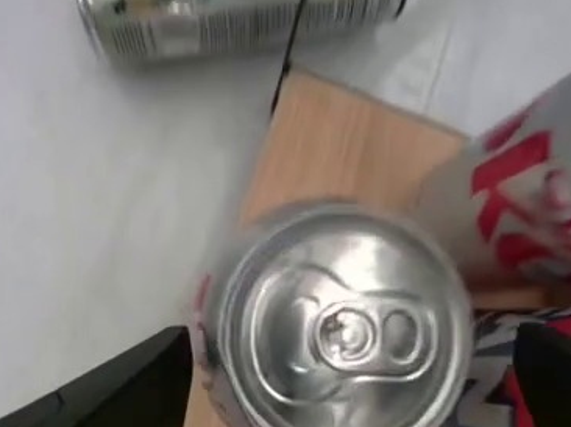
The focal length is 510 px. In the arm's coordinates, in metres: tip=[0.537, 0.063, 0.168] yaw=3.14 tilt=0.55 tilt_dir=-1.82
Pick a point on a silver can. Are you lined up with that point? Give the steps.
Silver can: at (333, 324)
Where the gripper would land: (351, 358)
Error right in the picture: about -0.005 m
Error up in the picture: about 0.007 m
Picture right, in the arm's axes = (cos(yaw), sin(yaw)) = (cos(3.14), sin(3.14)) = (-1.000, 0.002)
Picture up, in the arm's axes = (-sin(yaw), cos(yaw)) = (-0.002, -1.000)
Move = error right * picture right + error up * picture up = -0.005 * (-1.000, 0.002) + 0.007 * (-0.002, -1.000) = (0.005, -0.007) m
Target = tip + move = (0.537, 0.063) + (0.005, -0.007) = (0.542, 0.056) m
Length of the move = sqrt(0.005^2 + (-0.007)^2) = 0.009 m
Lined up (within 0.02 m)? 0.009 < 0.02, so yes
